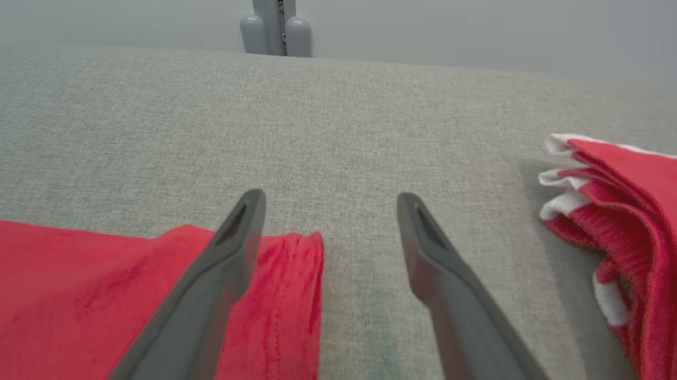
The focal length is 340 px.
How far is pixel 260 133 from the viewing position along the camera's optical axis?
0.196 m

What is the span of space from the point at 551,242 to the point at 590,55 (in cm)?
48.6

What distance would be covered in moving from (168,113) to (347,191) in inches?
4.92

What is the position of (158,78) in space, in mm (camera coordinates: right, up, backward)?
(-125, 78, -229)

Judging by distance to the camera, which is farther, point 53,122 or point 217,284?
point 53,122

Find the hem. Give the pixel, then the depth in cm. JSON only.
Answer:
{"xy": [281, 295], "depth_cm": 13.3}

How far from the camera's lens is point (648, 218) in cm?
11.1

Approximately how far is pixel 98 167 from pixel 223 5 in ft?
1.334

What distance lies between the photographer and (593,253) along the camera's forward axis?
159 mm

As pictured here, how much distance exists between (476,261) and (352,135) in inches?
3.79

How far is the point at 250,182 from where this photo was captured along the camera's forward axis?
0.570 ft

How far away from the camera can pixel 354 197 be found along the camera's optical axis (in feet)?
0.561

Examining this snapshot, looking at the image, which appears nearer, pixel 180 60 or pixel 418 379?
pixel 418 379

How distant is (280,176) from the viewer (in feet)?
0.581

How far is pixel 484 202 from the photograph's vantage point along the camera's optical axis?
17.3 cm

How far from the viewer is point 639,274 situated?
0.117 m

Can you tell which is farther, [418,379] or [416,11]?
[416,11]

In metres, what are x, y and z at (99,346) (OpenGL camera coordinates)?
(-0.091, -0.059, -0.125)
